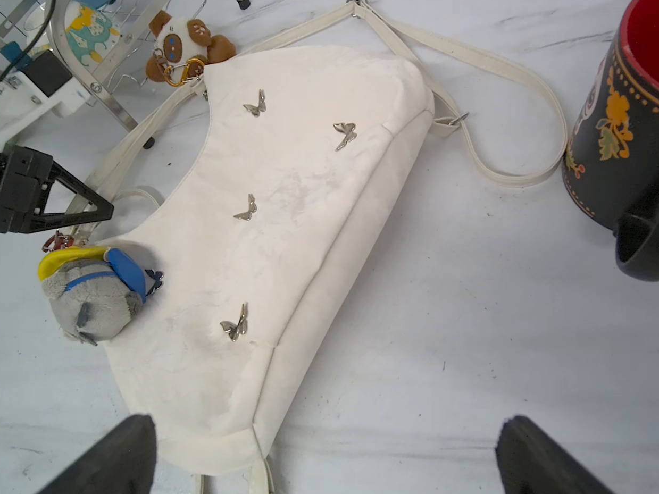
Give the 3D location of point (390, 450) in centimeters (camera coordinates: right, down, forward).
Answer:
(4.0, 12.4, 24.0)

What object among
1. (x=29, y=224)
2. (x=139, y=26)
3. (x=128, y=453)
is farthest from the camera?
(x=139, y=26)

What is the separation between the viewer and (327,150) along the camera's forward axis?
294mm

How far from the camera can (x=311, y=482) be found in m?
0.25

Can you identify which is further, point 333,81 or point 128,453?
point 333,81

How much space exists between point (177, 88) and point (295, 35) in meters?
0.16

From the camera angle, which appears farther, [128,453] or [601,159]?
[601,159]

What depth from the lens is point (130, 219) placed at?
0.39 m

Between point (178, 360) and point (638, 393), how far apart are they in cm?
29.4

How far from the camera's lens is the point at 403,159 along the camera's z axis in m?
0.27

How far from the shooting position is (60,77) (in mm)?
307

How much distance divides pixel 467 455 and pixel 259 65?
361 millimetres

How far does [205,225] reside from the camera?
0.34 m

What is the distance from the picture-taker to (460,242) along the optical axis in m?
0.28

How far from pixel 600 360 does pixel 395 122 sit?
198 millimetres

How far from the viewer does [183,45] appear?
0.43 meters

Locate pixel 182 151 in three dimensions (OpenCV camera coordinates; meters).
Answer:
(-0.170, -0.103, 0.408)

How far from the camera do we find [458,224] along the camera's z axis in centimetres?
28.2

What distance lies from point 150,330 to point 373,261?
190mm

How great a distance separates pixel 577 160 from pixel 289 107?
0.24 metres

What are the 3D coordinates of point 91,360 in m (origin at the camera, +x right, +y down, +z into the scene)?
(-0.222, 0.098, 0.337)

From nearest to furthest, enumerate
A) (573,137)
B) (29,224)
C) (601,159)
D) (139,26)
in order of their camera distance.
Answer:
(601,159)
(573,137)
(29,224)
(139,26)

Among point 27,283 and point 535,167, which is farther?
point 27,283
